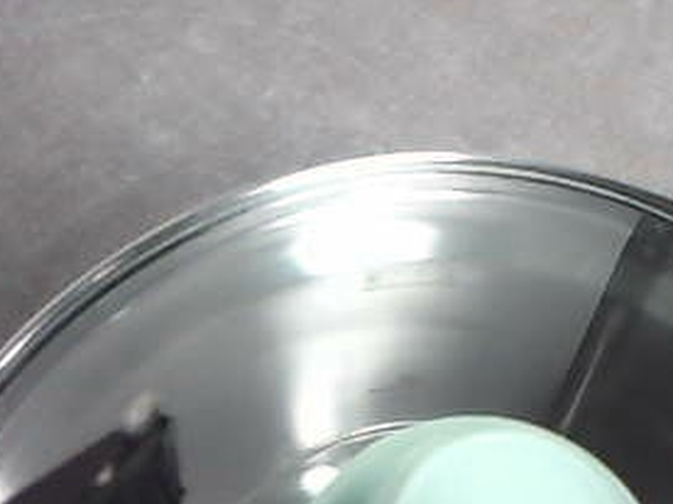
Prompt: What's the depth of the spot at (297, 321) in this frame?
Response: 18.9cm

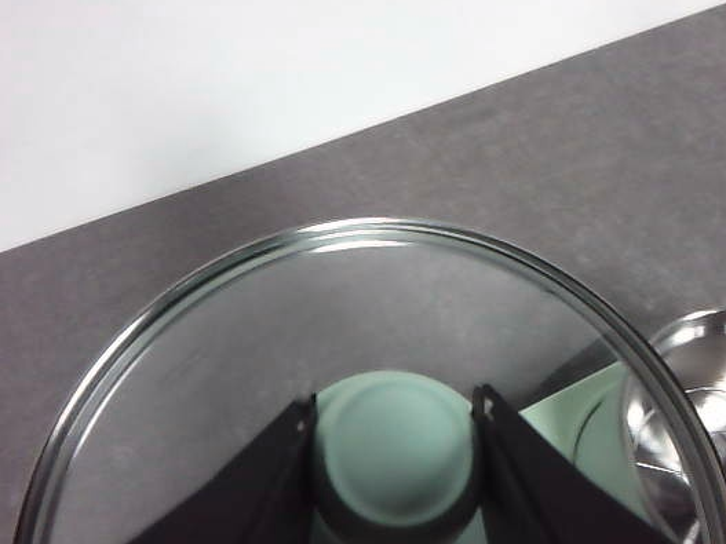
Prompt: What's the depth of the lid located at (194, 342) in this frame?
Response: 16.7cm

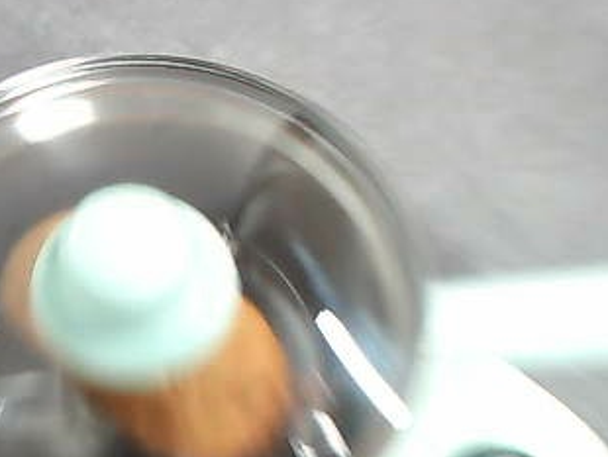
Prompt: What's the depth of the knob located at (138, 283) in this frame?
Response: 20.1cm

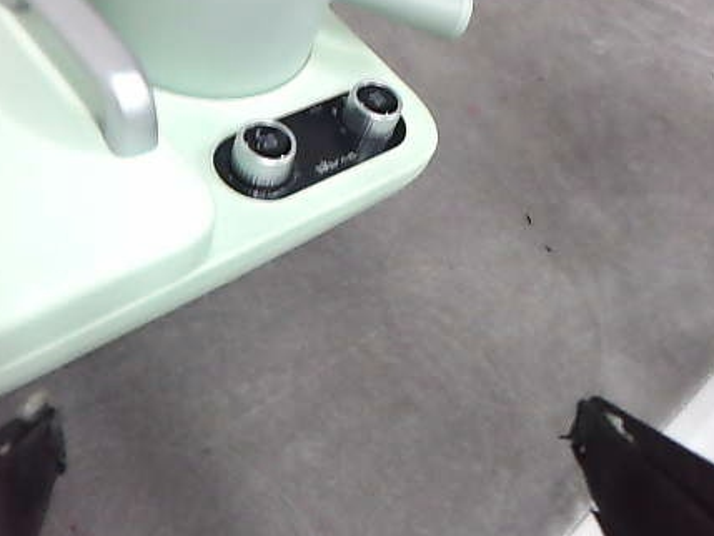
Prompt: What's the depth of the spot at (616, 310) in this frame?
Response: 51.5cm

